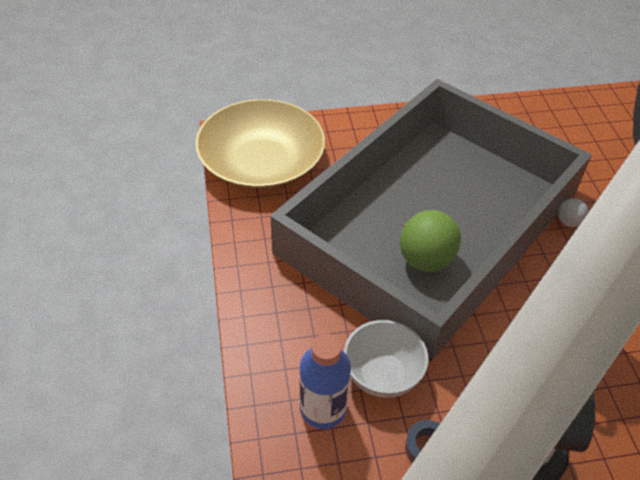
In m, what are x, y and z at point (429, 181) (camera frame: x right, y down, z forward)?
(0.162, -0.086, 1.074)

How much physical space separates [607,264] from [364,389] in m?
0.474

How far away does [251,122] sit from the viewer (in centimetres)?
113.4

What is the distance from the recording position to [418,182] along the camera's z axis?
1.072m

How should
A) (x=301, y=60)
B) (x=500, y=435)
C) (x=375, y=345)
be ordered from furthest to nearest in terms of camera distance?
(x=301, y=60), (x=375, y=345), (x=500, y=435)

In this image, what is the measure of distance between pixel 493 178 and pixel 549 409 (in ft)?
2.453

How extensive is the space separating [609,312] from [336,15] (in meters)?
2.494

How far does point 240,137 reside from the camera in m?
1.124

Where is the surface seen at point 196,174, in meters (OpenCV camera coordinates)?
(-0.364, -0.193, 2.141)

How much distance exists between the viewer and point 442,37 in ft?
8.622

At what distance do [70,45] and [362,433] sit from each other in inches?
85.04

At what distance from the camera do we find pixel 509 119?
105.9cm

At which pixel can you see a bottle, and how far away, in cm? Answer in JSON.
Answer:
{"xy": [324, 382], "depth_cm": 74.5}

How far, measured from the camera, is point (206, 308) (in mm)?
1829

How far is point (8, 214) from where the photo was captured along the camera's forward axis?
2022 mm

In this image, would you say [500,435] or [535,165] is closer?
[500,435]

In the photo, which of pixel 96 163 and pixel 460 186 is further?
pixel 96 163

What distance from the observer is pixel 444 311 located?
0.833m
